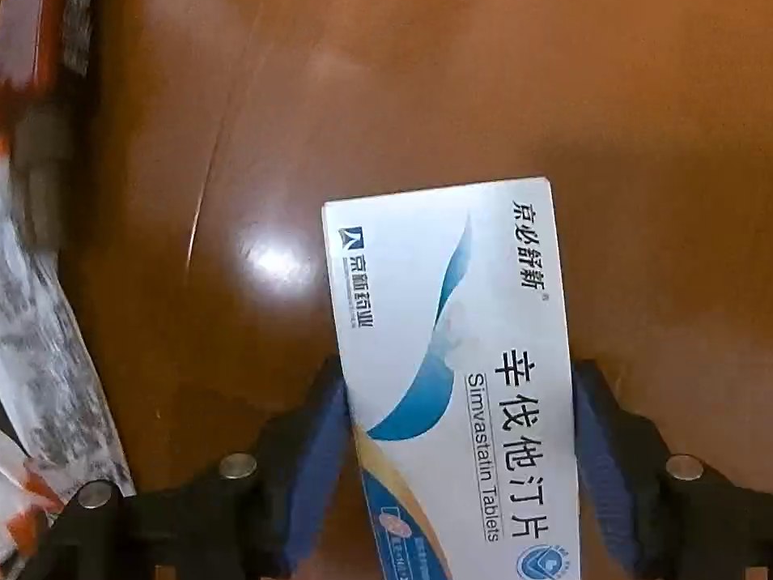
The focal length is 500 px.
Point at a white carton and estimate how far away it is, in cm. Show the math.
Position in the image: (445, 283)
Edges: (353, 424), (571, 398)
Size in pixels = √((571 − 353)² + (424 − 398)²) = 220 px
Actual size ≈ 5.0 cm
Depth = focal length × actual size ÷ size in pixels = 500 × 5.0 ÷ 220 = 11.4 cm
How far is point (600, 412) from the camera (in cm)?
9.4
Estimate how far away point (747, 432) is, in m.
0.116
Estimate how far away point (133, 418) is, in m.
0.123
